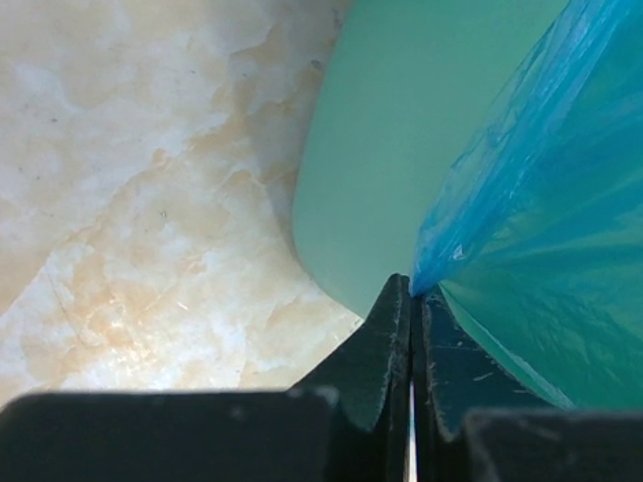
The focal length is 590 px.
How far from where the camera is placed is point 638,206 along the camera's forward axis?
15.8 centimetres

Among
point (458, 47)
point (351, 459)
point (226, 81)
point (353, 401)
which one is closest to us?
point (351, 459)

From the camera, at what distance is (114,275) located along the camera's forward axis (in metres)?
0.273

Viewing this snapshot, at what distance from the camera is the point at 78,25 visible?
25.5 cm

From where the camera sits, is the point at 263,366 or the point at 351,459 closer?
the point at 351,459

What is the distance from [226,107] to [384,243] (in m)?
0.111

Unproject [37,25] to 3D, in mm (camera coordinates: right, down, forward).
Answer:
(-111, -86, 250)

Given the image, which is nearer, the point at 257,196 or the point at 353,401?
the point at 353,401

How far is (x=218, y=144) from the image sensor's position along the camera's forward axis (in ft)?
0.926

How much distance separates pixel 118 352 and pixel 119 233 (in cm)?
5.3

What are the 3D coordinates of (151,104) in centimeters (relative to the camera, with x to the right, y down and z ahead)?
(-7.3, -6.0, 26.9)

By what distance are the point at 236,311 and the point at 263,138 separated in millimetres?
84

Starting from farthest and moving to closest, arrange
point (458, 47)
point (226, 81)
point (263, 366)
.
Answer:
point (263, 366)
point (226, 81)
point (458, 47)

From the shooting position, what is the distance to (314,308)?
31.2 cm

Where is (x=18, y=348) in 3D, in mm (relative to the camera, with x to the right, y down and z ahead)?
(-122, 43, 263)

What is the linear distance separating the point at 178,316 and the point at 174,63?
11.4cm

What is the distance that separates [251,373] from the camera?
0.303 m

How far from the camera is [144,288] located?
27.9cm

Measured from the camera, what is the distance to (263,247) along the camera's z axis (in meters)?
0.297

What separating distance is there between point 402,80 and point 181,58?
10.6 cm

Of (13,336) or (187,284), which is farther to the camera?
(187,284)

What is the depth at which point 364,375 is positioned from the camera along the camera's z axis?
0.089 meters

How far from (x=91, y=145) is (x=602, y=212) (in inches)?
8.11
